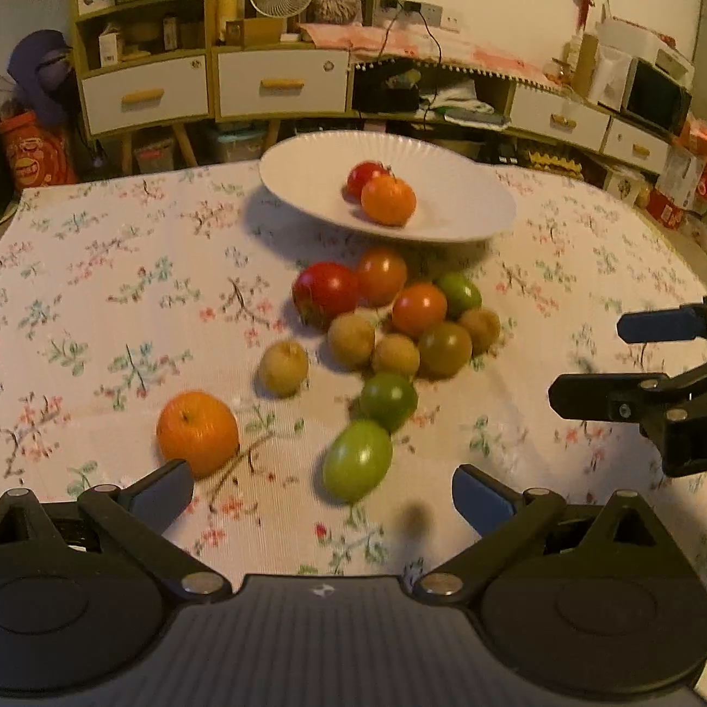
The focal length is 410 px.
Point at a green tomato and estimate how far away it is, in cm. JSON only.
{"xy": [357, 460], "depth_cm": 16.0}
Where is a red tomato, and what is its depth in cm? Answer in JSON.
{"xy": [365, 177], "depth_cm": 30.4}
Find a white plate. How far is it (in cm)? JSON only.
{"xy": [292, 163], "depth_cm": 31.0}
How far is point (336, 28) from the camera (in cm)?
85.1
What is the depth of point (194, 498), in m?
0.167
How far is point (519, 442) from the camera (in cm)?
18.9
